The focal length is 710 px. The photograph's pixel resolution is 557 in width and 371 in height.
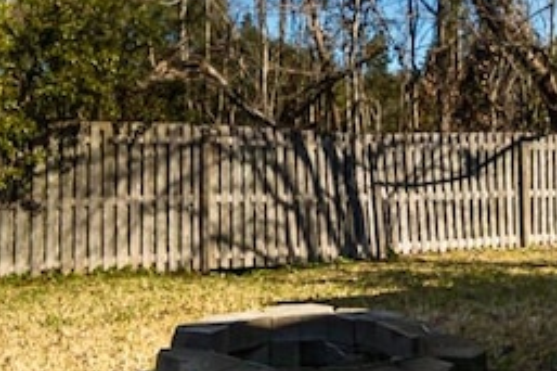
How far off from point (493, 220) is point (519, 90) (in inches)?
145

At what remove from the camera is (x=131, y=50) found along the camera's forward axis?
7.38 metres

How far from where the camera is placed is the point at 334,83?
11370 millimetres

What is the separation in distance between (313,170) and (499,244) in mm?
2870

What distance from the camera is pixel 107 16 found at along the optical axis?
6.98 metres

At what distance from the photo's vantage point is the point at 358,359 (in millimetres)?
3269

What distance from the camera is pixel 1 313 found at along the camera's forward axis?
5.55m

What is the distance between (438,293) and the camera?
5823mm

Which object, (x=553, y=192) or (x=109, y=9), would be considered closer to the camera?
(x=109, y=9)

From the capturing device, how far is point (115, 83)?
7.14 meters

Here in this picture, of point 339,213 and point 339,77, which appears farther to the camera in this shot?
point 339,77

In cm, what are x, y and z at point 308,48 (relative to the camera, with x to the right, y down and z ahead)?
(53, -233, 1209)

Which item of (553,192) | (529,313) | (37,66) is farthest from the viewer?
(553,192)

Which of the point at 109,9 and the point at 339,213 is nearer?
the point at 109,9

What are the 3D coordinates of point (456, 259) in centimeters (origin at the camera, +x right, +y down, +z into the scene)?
(207, 85, 824)

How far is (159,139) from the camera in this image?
7.59 m

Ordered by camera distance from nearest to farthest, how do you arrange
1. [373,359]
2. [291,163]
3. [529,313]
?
[373,359], [529,313], [291,163]

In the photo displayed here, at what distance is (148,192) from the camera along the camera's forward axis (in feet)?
24.8

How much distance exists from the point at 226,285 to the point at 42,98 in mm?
2508

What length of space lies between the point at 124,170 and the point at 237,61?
4907 mm

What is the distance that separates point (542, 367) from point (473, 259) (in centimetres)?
487

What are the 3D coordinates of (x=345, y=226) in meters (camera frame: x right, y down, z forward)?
(0.82, 0.49, 8.56)

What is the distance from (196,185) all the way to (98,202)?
1.05m
